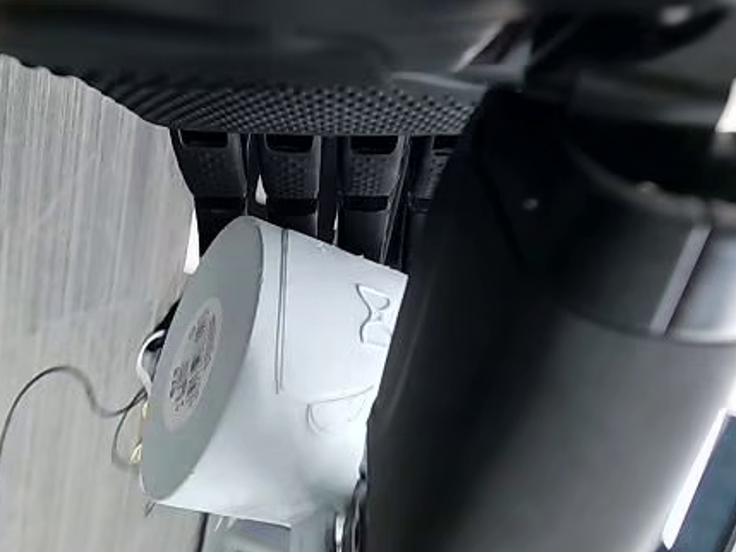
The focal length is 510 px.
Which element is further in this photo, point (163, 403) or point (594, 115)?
point (163, 403)

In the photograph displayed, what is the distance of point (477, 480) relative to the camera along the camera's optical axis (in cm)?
5.2

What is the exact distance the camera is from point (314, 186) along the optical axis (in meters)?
0.146

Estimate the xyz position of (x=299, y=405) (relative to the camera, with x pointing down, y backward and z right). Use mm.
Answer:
(25, -100, -13)

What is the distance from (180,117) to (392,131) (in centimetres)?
4.0

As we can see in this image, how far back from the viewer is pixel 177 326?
131mm

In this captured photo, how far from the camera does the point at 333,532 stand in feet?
0.338

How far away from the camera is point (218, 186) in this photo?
0.135 m

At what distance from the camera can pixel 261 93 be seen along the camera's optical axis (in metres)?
0.087

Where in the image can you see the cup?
(261,379)

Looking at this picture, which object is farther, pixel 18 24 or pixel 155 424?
pixel 155 424

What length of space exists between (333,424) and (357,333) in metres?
0.020

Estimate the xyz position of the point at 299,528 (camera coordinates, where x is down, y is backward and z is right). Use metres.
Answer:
(0.053, -0.106, -0.014)

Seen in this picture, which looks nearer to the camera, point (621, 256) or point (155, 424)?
point (621, 256)

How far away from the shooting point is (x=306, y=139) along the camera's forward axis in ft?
0.423

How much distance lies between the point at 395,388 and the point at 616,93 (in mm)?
39

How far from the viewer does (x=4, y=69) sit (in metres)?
0.821
